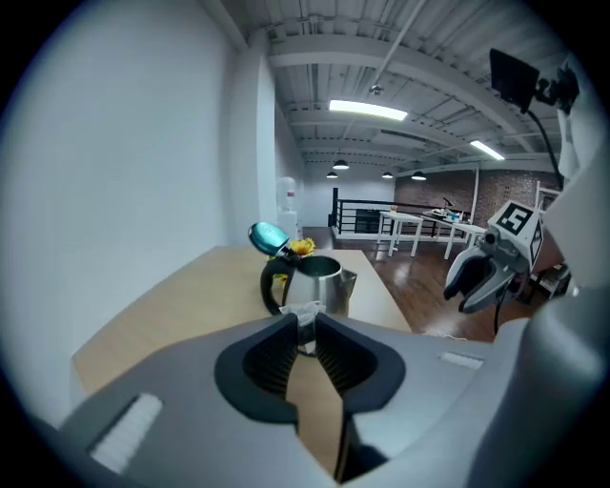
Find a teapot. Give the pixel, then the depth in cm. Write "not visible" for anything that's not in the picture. [320, 286], 24 centimeters
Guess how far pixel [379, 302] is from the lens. Approximately 44 centimeters
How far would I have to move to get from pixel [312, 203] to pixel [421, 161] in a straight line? Approximately 478 centimeters
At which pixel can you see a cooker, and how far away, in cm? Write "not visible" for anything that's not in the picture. not visible
